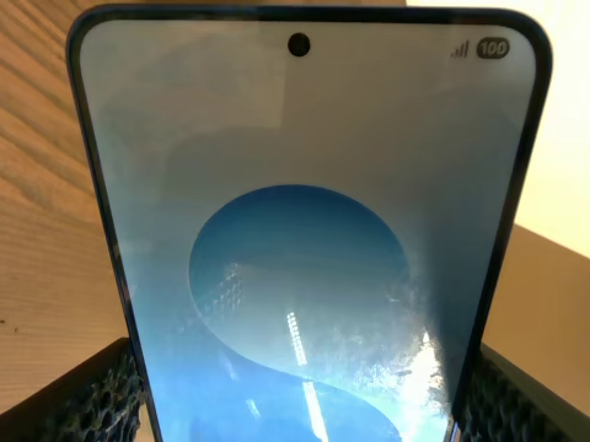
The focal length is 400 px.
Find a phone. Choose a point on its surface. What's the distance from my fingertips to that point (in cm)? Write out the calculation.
Where the fingertips would meet: pixel (301, 362), depth ≈ 9.5 cm
Phone: pixel (309, 134), depth ≈ 6.5 cm
Forward = object depth - fingertip depth = 6.5 - 9.5 = -3.0 cm
Right of the fingertips ≈ 0.2 cm
Down from the fingertips ≈ -4.8 cm
Straight-line distance = √(forward² + right² + down²) = √((-3.0)² + 0.2² + (-4.8)²) = 5.7 cm
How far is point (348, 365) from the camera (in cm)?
8.4
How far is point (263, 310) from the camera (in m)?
0.079
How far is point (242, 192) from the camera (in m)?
0.070
